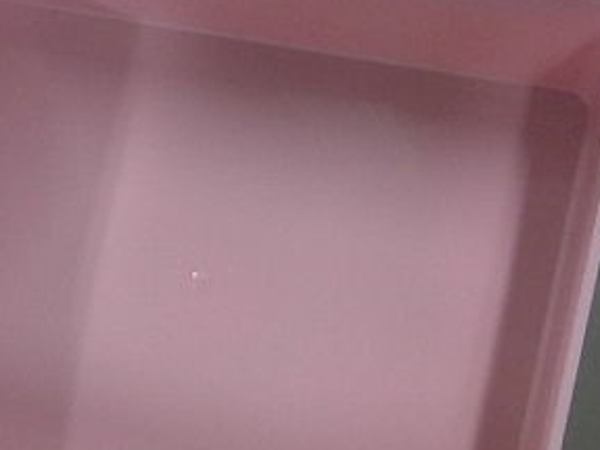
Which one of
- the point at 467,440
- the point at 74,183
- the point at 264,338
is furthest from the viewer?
the point at 74,183

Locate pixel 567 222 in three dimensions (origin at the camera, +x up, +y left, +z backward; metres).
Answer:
(0.001, -0.110, -0.395)

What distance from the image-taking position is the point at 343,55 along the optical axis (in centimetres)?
42.8

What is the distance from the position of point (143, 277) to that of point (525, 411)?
7.03 inches

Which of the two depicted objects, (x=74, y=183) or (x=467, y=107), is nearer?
(x=467, y=107)

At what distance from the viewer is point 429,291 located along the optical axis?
40.6 cm

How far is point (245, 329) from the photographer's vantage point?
1.394 ft

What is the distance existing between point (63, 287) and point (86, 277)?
0.49 inches

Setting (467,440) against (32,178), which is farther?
(32,178)

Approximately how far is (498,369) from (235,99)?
16.6cm

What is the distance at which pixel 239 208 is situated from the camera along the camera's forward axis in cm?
43.2

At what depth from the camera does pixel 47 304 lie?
0.450 meters

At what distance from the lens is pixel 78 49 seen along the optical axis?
0.459 m

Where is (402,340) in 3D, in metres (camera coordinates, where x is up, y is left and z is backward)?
(-0.049, -0.043, -0.407)

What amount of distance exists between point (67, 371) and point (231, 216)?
104 millimetres

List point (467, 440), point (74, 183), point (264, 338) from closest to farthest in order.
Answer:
1. point (467, 440)
2. point (264, 338)
3. point (74, 183)

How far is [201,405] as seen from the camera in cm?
42.6

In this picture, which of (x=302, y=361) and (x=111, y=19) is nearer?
(x=302, y=361)

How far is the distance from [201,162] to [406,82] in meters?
0.098

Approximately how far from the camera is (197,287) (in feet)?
1.419

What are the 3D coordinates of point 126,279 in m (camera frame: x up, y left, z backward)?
(-0.025, 0.079, -0.441)

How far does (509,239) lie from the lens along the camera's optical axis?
401 mm

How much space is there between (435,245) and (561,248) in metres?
0.052
